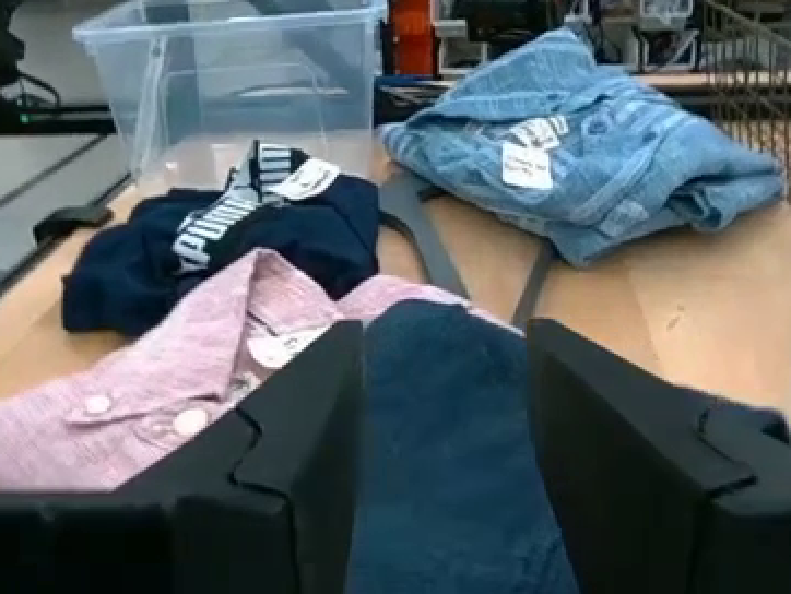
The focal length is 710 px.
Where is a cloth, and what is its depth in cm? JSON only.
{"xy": [191, 230], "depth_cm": 45.6}
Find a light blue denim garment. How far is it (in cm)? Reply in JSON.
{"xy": [654, 171], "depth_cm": 45.5}
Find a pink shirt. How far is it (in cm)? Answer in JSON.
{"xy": [75, 433], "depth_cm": 27.6}
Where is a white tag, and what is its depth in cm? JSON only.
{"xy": [313, 177], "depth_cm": 53.4}
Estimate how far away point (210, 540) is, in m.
0.039
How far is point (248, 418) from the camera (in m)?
0.072
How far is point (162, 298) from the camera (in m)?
0.418
